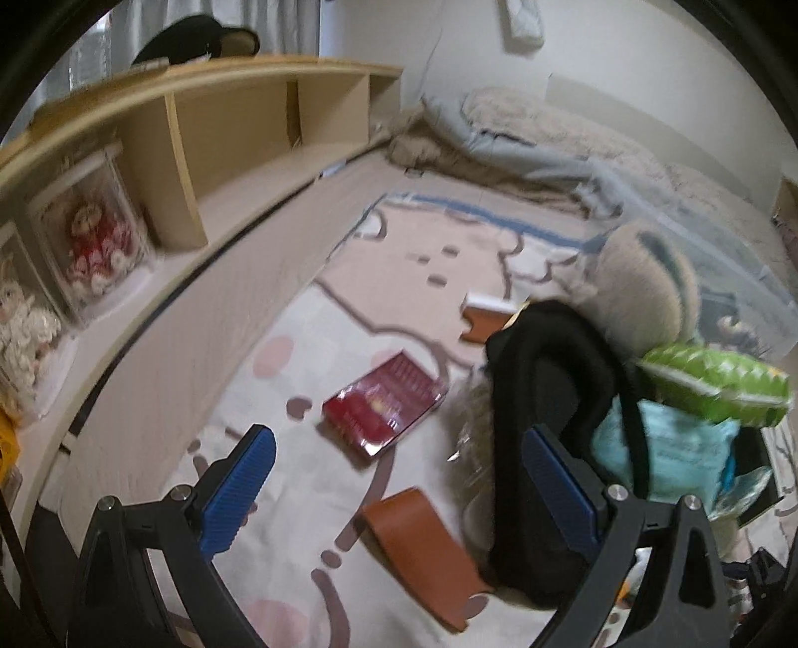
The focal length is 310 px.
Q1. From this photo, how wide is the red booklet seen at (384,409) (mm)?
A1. Approximately 55 millimetres.

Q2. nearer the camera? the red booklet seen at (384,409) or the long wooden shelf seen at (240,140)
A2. The red booklet.

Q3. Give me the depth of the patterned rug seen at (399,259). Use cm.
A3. Approximately 40.3 centimetres.

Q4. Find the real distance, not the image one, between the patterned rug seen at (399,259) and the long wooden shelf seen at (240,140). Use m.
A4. Approximately 0.621 metres.

